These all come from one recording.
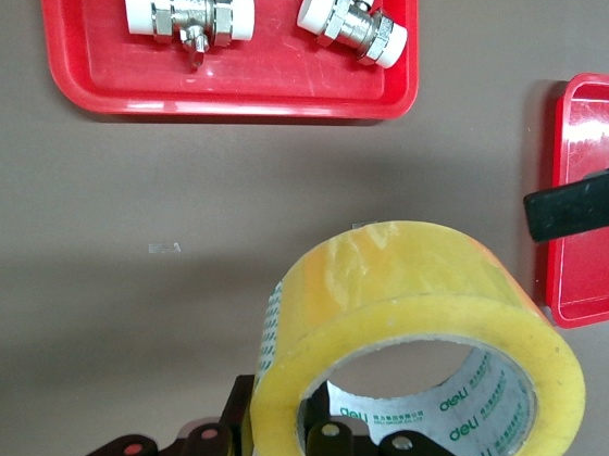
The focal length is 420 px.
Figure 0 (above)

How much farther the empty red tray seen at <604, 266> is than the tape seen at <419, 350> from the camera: 10.3 cm.
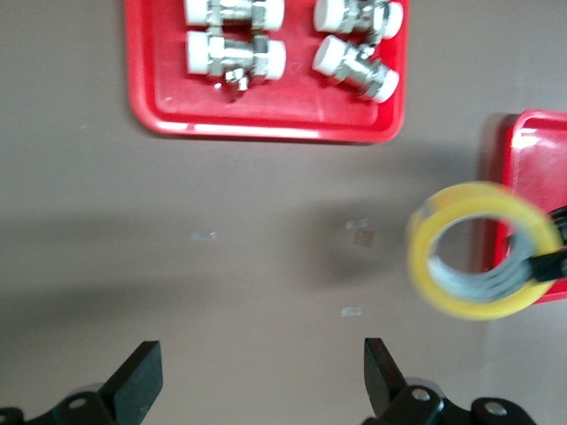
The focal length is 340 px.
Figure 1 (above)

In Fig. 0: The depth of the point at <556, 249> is 55.2 cm.
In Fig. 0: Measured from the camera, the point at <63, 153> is 36.0 cm away.
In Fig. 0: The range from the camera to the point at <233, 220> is 41.7 cm.
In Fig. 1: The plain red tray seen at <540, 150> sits 60.4 cm from the camera.
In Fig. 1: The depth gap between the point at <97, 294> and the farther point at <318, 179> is 7.6 cm.
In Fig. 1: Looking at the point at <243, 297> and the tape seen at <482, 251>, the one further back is the tape seen at <482, 251>.
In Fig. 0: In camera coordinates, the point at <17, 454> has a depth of 36.9 cm.
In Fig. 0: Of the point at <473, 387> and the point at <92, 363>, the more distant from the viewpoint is the point at <92, 363>.
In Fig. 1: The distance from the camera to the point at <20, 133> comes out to 34.1 cm.
